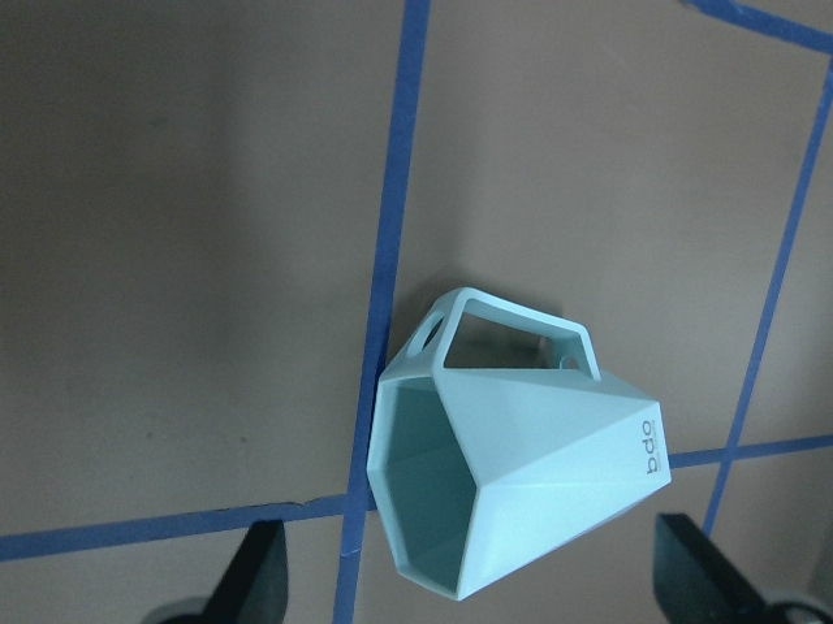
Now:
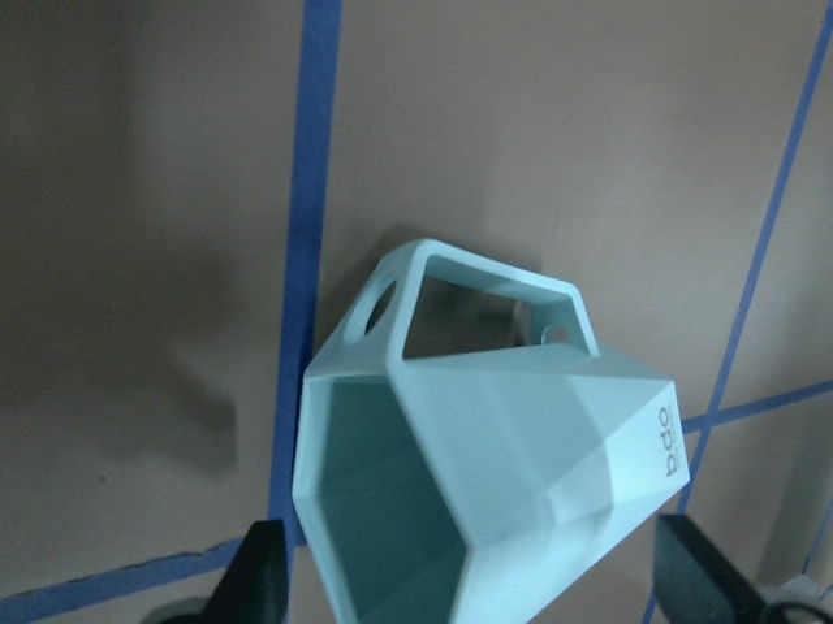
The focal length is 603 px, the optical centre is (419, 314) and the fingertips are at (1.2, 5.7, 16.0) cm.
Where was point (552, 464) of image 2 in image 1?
[546, 446]
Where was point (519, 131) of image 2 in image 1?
[543, 211]
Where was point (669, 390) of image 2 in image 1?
[654, 409]
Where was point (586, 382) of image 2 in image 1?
[582, 395]
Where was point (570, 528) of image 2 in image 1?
[558, 494]
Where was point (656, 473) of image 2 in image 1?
[637, 469]
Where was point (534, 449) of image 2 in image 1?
[533, 434]
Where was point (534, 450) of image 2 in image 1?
[533, 435]
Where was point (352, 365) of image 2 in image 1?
[410, 372]
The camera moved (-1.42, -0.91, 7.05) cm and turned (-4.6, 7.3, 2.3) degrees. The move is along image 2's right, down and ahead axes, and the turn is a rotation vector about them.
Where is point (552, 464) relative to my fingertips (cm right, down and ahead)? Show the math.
Match in image 1: (546, 446)
Lens distortion: small
Without the rotation = (546, 446) rotated by (4.6, -7.3, -2.3) degrees = (470, 391)
Parallax in x = 470 - 552 = -82 px
Pixels from centre = 470 - 419 = 51 px
Depth = (focal length · move right - pixels from centre · move ahead) / parallax = (603 · (-1.42) - 51 · 7.05) / (-82) = (-856.26 - 359.55) / (-82) = -1215.81 / (-82) = 14.8 cm
Right of the camera = (x - centre x) · depth / focal length = (552 - 419) · 14.8 / 603 = 3.3 cm
Down from the camera = (y - centre y) · depth / focal length = (464 - 314) · 14.8 / 603 = 3.7 cm
From the fingertips = (right, down, depth) - fingertips = (3.3, 3.7, 14.8) - (1.2, 5.7, 16.0) = (2.1, -2.0, -1.2) cm
Between the fingers? no
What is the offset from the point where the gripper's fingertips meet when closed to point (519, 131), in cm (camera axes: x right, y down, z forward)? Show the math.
Match in image 1: (543, 211)
Lens distortion: small
Without the rotation = (543, 211) rotated by (4.6, -7.3, -2.3) degrees = (461, 159)
Parallax in x = 461 - 519 = -58 px
Pixels from centre = 461 - 419 = 42 px
Depth = (focal length · move right - pixels from centre · move ahead) / parallax = (603 · (-1.42) - 42 · 7.05) / (-58) = (-856.26 - 296.1) / (-58) = -1152.36 / (-58) = 19.9 cm
Right of the camera = (x - centre x) · depth / focal length = (519 - 419) · 19.9 / 603 = 3.3 cm
Down from the camera = (y - centre y) · depth / focal length = (131 - 314) · 19.9 / 603 = -6.0 cm
From the fingertips = (right, down, depth) - fingertips = (3.3, -6.0, 19.9) - (1.2, 5.7, 16.0) = (2.1, -11.7, 3.9) cm
Between the fingers? no
